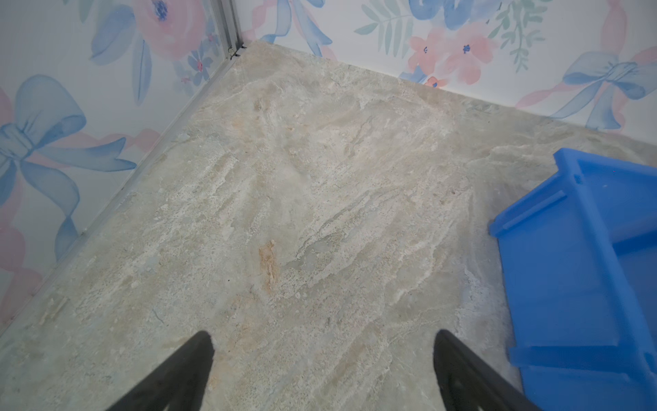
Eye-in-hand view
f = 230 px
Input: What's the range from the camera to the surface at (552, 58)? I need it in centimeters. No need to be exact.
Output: Roughly 39 cm
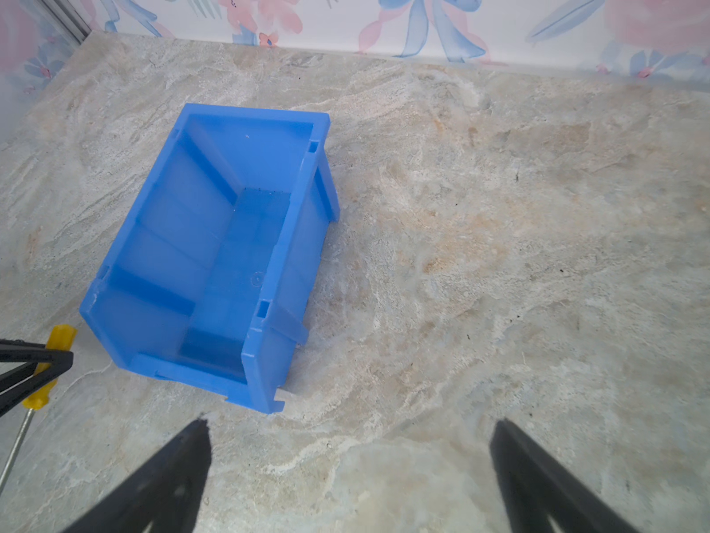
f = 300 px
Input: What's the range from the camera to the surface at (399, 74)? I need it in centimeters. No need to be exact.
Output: Roughly 43 cm
